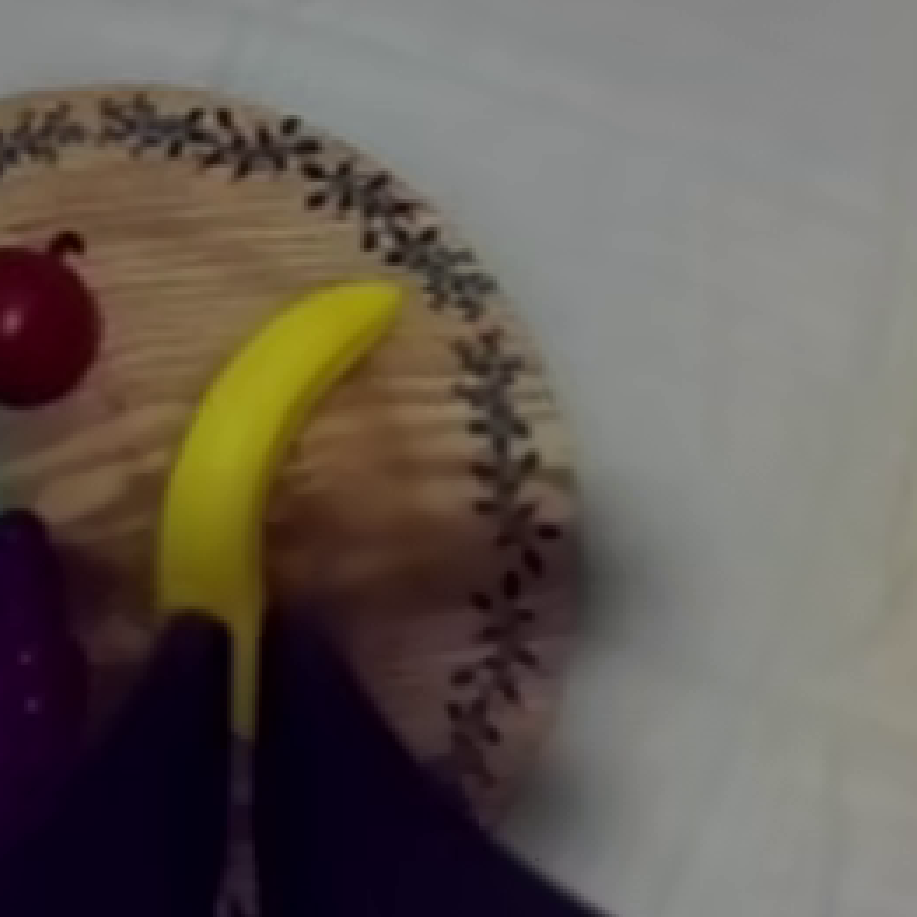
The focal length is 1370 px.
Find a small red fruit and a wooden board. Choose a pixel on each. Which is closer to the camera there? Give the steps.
Small red fruit: at (22, 313), depth ≈ 39.7 cm
Wooden board: at (225, 208), depth ≈ 43.8 cm
Comparison: 39.7 < 43.8
Closer to the camera: small red fruit
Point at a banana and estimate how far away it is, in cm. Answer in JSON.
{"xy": [309, 344], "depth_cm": 39.5}
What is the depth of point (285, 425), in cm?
39.4
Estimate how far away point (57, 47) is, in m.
0.468
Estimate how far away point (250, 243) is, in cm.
43.4
